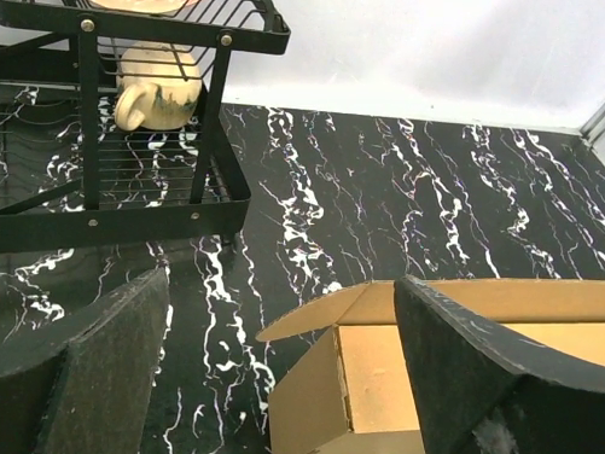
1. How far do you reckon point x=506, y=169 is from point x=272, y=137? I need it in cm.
38.2 centimeters
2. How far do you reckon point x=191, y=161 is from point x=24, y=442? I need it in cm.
54.5 centimeters
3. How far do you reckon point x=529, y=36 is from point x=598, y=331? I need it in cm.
56.9 centimeters
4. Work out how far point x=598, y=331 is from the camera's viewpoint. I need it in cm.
32.5 centimeters
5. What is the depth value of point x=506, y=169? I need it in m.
0.757 meters
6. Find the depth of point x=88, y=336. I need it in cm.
8.9 centimeters
